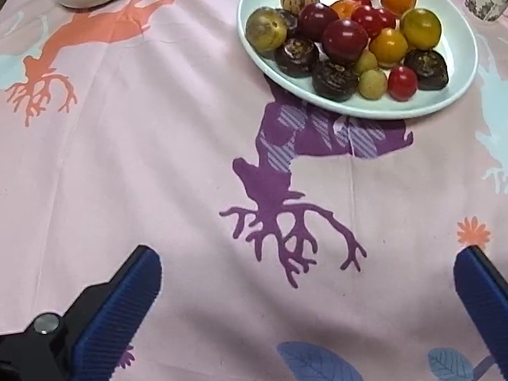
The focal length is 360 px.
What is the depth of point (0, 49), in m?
0.321
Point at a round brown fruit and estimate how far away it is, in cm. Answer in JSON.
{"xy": [264, 31], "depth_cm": 30.8}
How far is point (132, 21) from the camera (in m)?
0.365
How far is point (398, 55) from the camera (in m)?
0.339
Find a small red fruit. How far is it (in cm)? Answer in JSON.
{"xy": [402, 82], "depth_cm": 31.8}
